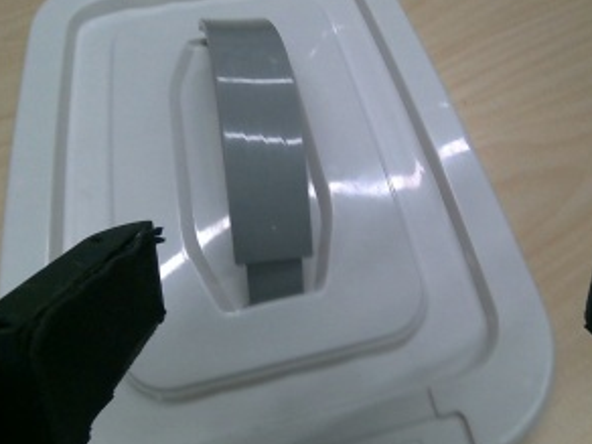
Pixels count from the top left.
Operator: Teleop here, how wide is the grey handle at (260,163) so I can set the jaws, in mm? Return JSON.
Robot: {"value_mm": 25}
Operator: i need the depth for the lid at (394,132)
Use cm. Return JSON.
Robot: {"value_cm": 18}
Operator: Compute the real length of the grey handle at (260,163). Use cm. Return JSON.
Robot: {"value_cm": 9}
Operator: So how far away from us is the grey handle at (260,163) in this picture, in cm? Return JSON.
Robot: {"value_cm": 13}
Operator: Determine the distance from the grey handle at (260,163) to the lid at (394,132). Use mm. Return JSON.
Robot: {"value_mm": 68}
